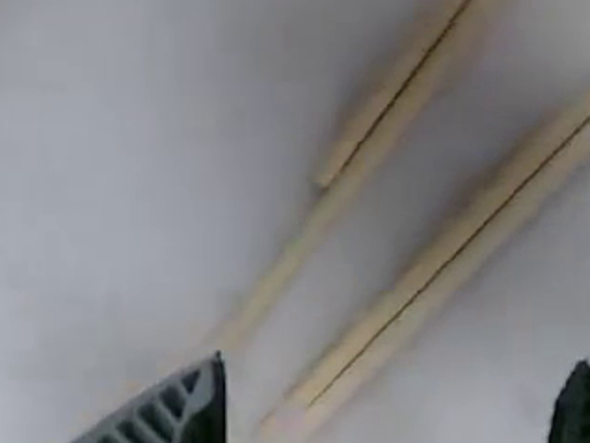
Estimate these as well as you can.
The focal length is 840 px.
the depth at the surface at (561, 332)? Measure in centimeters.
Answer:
Its depth is about 18.0 centimeters.
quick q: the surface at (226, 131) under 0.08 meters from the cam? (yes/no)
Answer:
No.
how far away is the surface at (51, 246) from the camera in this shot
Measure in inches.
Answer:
That's 7.6 inches.
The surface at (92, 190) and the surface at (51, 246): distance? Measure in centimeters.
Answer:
Looks like 1.8 centimeters.
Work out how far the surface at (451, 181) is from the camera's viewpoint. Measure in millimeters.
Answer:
175 millimeters from the camera.
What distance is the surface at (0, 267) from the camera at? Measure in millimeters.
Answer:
198 millimeters, roughly.
